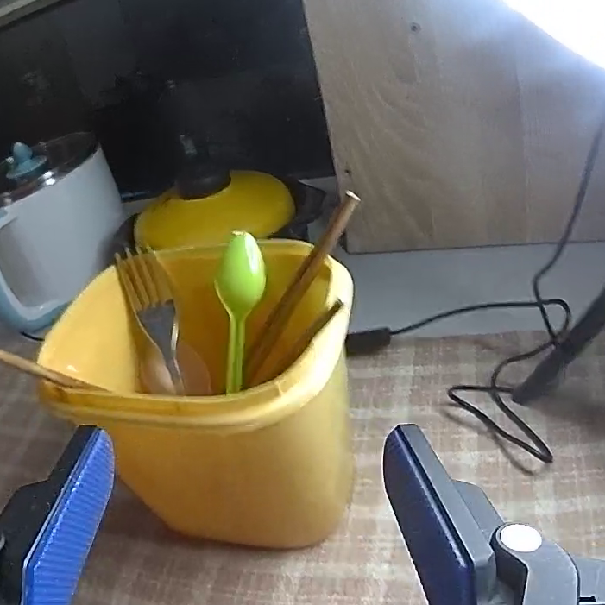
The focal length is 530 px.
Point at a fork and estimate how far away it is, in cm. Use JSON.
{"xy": [146, 285], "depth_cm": 29.7}
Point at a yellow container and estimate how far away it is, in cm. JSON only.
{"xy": [256, 463], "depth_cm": 21.4}
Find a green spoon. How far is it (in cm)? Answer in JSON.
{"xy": [242, 280], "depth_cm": 26.0}
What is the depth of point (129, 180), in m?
0.675
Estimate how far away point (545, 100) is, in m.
0.373
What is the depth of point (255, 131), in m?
0.591
